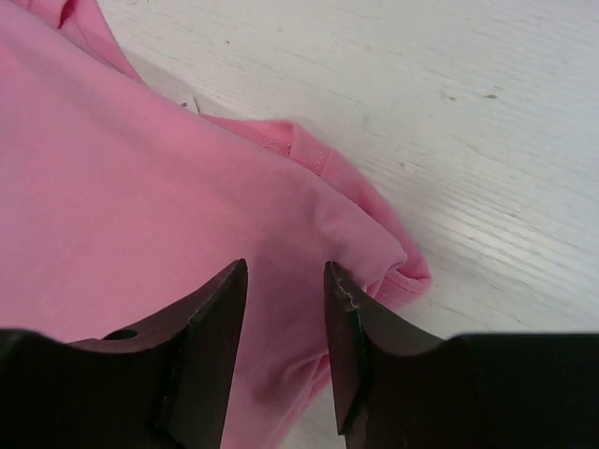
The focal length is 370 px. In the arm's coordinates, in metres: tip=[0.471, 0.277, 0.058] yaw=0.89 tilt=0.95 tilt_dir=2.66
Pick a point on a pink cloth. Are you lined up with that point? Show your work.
Pink cloth: at (134, 195)
Spot straight below the gripper: (293, 268)
Error right in the picture ~ -0.082 m
Error up in the picture ~ 0.034 m
Picture right, in the arm's axes = (cos(yaw), sin(yaw)) = (cos(0.89), sin(0.89)) = (0.629, 0.777)
Picture up, in the arm's axes = (-sin(yaw), cos(yaw)) = (-0.777, 0.629)
Move = error right * picture right + error up * picture up = -0.082 * (0.629, 0.777) + 0.034 * (-0.777, 0.629) = (-0.078, -0.042) m
Target = tip + move = (0.471, 0.277) + (-0.078, -0.042) = (0.393, 0.235) m
Length of the move = sqrt((-0.078)**2 + (-0.042)**2) = 0.089 m
Lined up (within 0.02 m)? 0.089 >= 0.02, so no
